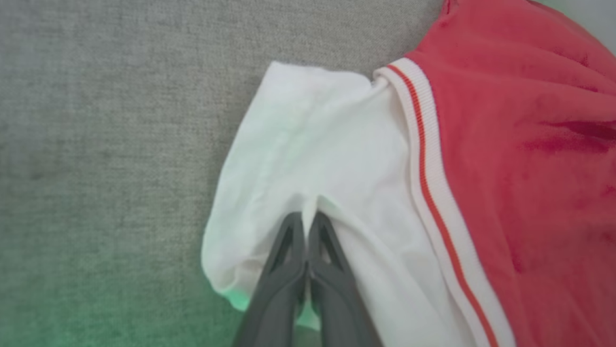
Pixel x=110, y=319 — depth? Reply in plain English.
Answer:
Roughly 0.078 metres from the viewpoint.
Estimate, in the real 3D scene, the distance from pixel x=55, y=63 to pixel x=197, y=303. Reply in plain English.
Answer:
I get 0.082 metres.
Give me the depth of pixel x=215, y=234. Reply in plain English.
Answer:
Around 0.088 metres.
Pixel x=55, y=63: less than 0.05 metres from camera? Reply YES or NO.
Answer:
NO
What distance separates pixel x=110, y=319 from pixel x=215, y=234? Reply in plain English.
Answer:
0.032 metres
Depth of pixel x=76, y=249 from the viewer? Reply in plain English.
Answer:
0.080 metres or so.
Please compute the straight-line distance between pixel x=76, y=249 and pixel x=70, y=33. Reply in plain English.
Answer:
Roughly 0.068 metres in a straight line.
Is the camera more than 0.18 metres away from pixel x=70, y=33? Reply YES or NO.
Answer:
NO
